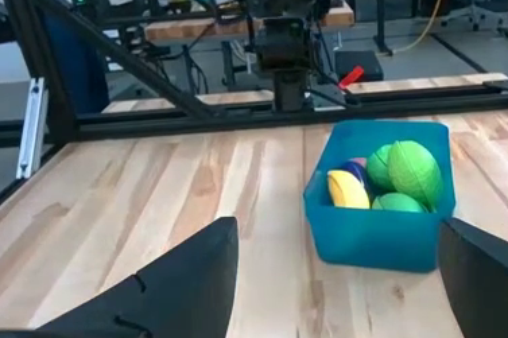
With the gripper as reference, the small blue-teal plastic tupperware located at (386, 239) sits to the right.
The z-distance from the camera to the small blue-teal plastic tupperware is 35 cm.
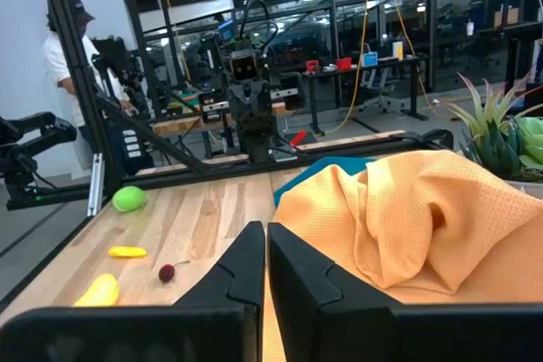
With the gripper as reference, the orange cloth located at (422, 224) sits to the right.
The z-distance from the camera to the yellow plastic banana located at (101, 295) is 38 cm.
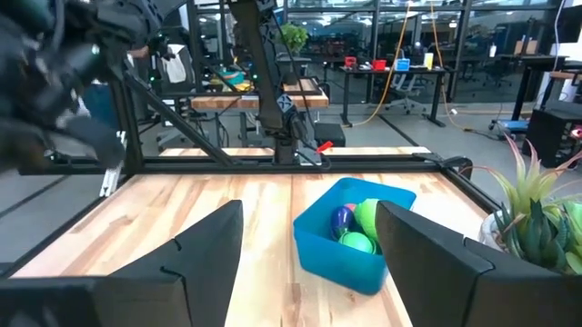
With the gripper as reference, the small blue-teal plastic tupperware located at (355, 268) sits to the right.
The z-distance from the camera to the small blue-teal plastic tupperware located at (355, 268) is 34 cm.
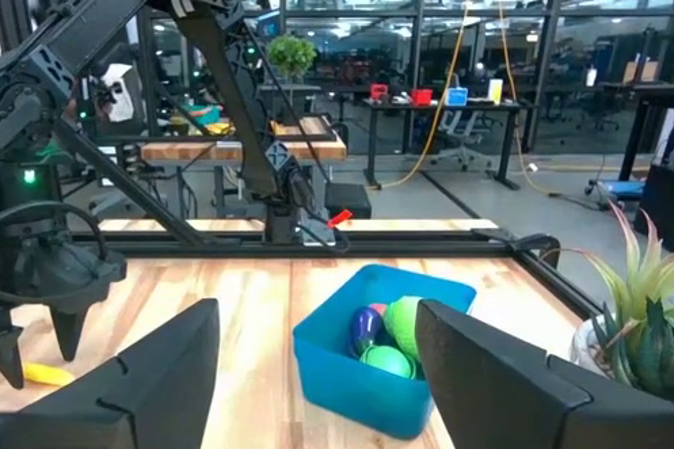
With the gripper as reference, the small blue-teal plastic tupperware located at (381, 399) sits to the right.
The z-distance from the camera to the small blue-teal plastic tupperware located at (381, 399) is 35 cm.
